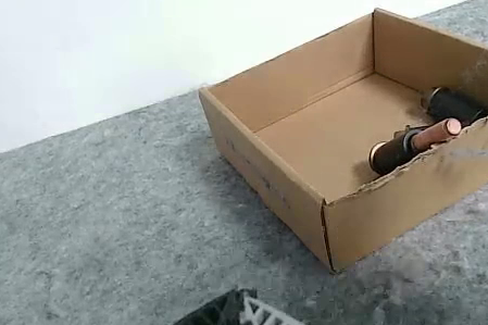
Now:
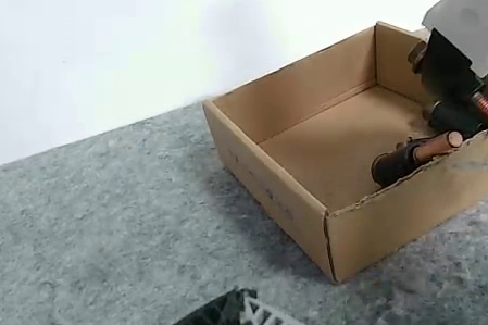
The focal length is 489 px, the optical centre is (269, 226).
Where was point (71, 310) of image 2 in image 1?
[67, 300]
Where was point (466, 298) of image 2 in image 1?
[464, 287]
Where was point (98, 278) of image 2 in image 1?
[94, 268]
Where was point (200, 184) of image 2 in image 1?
[196, 173]
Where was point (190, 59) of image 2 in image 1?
[186, 46]
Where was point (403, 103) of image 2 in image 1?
[402, 91]
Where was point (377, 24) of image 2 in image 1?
[375, 11]
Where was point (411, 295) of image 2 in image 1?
[408, 284]
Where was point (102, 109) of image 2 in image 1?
[98, 97]
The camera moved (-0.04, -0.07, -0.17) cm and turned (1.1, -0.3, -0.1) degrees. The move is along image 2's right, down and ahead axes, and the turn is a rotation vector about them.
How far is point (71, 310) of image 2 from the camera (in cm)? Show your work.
Match in image 1: (67, 300)
Lens distortion: small
Corrected for the turn = (67, 300) rotated by (-1.1, 0.3, 0.1) degrees = (69, 309)
Shift in x = 69 − 71 = -2 px, too small to triangulate
Estimated depth ≈ 28.6 cm
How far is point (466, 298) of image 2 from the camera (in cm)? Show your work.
Match in image 1: (464, 287)
Lens distortion: small
Corrected for the turn = (464, 287) rotated by (-1.1, 0.3, 0.1) degrees = (467, 297)
Shift in x = 467 − 466 = 1 px, too small to triangulate
Estimated depth ≈ 23.2 cm
